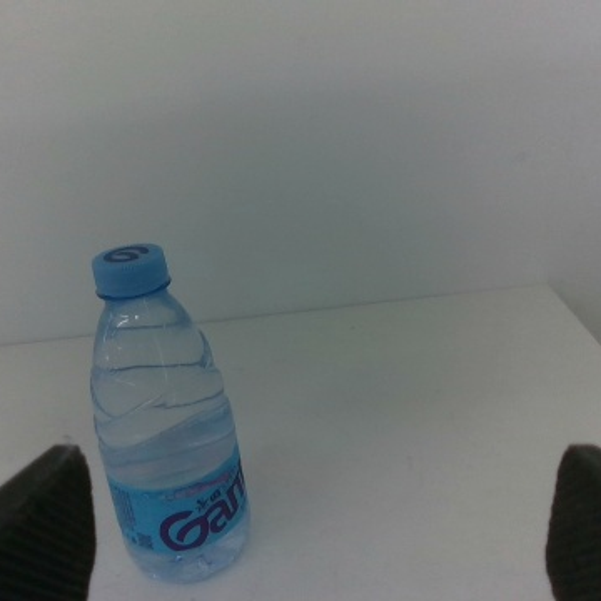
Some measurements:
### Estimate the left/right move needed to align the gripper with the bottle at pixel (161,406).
6.1 cm left

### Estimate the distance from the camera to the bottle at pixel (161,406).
about 34.2 cm

